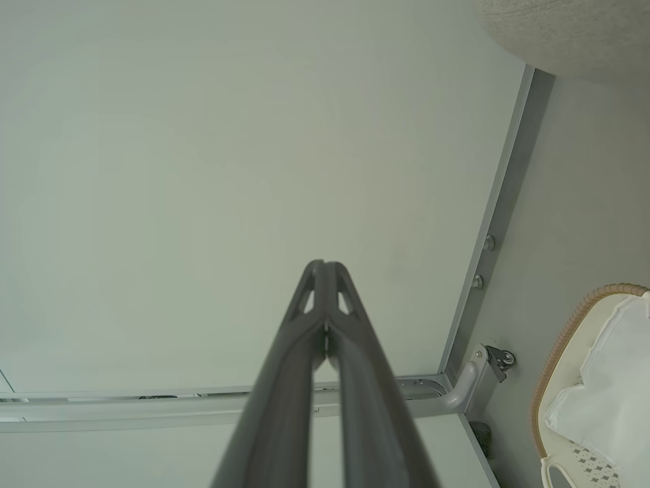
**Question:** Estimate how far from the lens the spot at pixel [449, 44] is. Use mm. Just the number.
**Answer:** 545

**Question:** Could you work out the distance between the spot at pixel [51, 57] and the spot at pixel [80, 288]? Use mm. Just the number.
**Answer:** 445

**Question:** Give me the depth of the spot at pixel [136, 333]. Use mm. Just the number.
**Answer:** 760

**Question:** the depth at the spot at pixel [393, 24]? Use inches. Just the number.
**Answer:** 20.7

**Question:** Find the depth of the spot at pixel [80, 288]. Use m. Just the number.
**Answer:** 0.684

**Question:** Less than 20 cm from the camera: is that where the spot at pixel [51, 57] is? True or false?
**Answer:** False.

